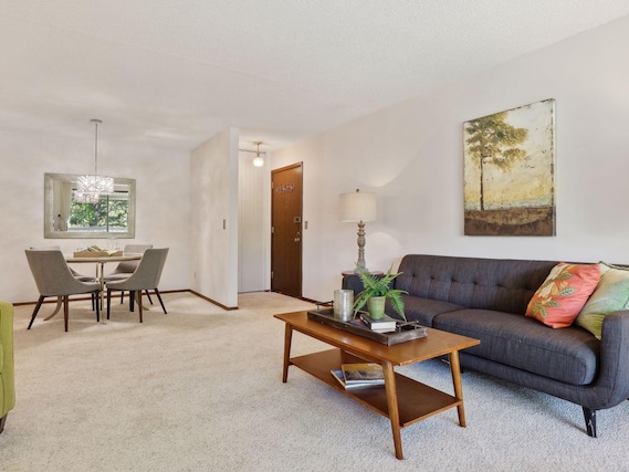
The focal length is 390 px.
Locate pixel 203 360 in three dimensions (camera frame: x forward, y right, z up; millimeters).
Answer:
(2913, -835, -943)

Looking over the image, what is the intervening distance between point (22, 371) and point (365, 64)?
11.0ft

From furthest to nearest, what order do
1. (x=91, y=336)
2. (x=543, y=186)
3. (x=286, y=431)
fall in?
(x=91, y=336), (x=543, y=186), (x=286, y=431)

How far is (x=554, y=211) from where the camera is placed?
272cm

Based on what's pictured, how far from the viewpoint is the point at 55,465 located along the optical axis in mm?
1588

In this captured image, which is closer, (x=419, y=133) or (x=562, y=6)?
(x=562, y=6)

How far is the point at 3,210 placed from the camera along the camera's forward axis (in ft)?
16.5

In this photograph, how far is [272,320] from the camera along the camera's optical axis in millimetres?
4255

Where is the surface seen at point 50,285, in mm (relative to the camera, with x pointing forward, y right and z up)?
(3734, -2556, -481)

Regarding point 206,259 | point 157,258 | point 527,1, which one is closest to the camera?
point 527,1

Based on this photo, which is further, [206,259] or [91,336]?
[206,259]

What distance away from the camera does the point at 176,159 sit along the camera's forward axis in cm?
618

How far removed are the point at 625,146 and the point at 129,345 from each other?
392 cm

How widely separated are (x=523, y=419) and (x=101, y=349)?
306 cm

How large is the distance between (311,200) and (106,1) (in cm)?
340

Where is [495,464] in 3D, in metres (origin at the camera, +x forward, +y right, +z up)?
(1.61, 0.75, -0.95)

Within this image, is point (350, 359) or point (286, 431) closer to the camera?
point (286, 431)

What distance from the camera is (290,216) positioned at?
5801 millimetres

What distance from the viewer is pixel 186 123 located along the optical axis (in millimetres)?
4662

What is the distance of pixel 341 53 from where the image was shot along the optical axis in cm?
289

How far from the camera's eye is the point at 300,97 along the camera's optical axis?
12.5 ft

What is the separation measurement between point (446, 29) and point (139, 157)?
4.84 m

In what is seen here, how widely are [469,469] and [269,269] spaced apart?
4991mm
